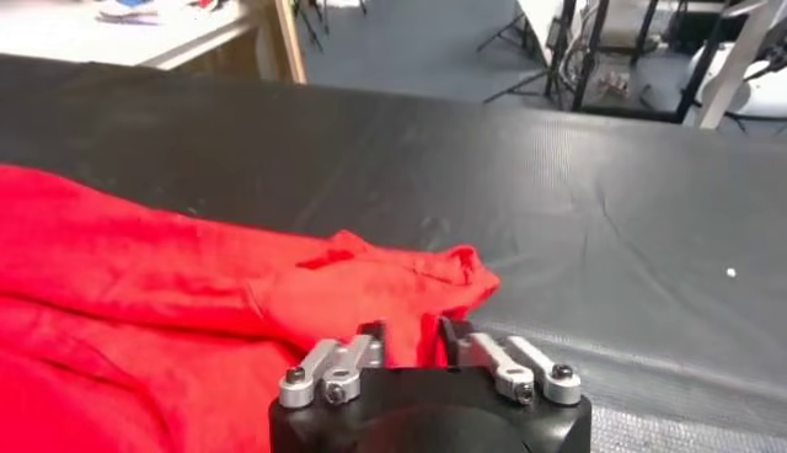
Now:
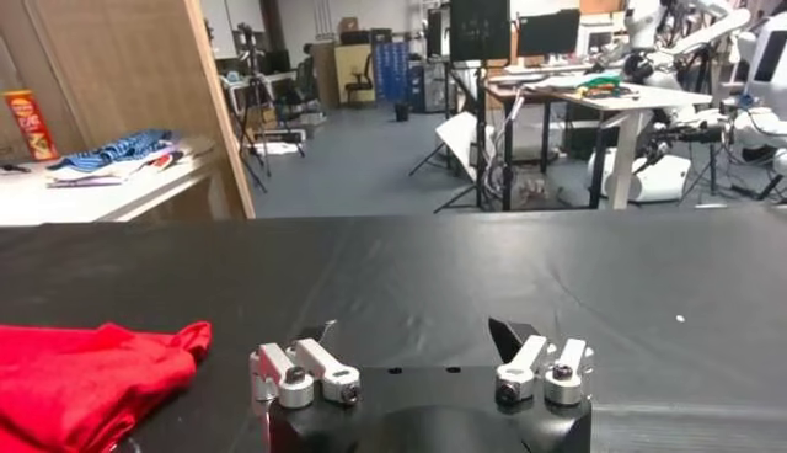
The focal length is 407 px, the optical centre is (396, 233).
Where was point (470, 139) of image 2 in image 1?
[554, 13]
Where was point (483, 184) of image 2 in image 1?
[557, 70]
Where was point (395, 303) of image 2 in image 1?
[416, 200]
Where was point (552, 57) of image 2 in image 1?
out of view
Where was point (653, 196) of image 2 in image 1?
[760, 110]
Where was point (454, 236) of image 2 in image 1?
[498, 134]
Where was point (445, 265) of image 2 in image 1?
[480, 166]
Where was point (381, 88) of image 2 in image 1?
out of view
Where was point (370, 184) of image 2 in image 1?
[433, 54]
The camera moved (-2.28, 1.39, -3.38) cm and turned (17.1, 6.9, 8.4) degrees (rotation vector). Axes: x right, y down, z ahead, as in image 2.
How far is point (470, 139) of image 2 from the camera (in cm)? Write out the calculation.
Match in image 1: (554, 13)
Lens distortion: small
Corrected for the turn = (554, 13) rotated by (-17.1, -6.9, -8.4) degrees = (466, 142)
Shift in x = 466 - 470 = -4 px, too small to triangulate
Depth ≈ 327.2 cm
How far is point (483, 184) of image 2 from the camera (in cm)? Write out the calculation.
Match in image 1: (557, 70)
Lens distortion: small
Corrected for the turn = (557, 70) rotated by (-17.1, -6.9, -8.4) degrees = (479, 187)
Shift in x = 479 - 483 = -4 px, too small to triangulate
Depth ≈ 240.7 cm
